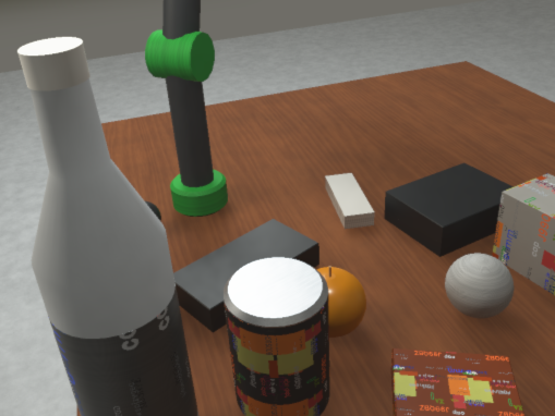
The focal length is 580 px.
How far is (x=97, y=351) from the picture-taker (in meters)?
0.322

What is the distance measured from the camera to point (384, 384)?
1.551 feet

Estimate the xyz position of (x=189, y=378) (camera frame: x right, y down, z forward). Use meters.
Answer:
(-0.058, 0.111, 0.383)

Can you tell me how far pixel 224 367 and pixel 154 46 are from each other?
34.0 centimetres

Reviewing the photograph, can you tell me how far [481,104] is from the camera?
951 millimetres

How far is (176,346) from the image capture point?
35.5 cm

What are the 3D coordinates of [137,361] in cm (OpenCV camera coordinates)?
(-8.0, 8.7, 33.2)

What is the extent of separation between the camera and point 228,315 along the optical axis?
0.403 meters

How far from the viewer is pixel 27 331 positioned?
191.9 cm

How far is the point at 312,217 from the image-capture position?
27.12 inches

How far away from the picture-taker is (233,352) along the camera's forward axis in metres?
0.419

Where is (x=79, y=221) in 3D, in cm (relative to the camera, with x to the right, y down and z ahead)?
(-10.1, 0.7, 29.3)

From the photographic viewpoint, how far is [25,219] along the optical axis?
2.536 m
